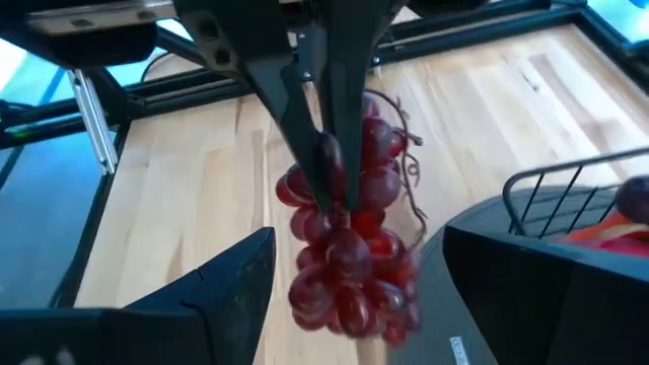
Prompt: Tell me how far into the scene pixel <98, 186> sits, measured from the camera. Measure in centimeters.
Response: 47.2 centimeters, roughly.

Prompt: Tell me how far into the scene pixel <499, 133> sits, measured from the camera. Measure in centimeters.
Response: 41.1 centimeters, roughly.

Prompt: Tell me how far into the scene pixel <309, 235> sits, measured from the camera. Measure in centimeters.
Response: 14.9 centimeters, roughly.

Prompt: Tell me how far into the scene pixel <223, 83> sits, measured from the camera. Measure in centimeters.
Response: 52.9 centimeters, roughly.

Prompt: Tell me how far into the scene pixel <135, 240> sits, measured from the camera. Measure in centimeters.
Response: 40.9 centimeters, roughly.

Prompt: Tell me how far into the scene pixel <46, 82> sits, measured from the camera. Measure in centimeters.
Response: 216.9 centimeters, roughly.

